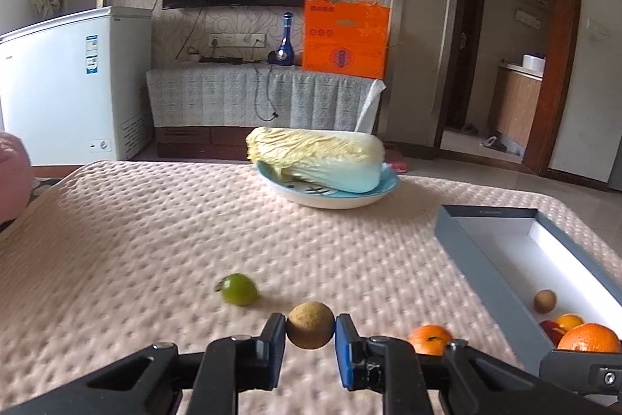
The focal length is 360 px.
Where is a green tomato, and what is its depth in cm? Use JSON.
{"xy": [236, 287], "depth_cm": 28.7}
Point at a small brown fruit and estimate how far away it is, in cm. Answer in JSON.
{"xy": [310, 326], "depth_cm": 14.7}
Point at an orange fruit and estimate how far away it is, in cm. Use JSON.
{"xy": [589, 336], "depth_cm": 12.5}
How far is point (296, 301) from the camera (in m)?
0.307
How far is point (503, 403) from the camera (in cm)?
6.1
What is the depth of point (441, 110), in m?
2.059
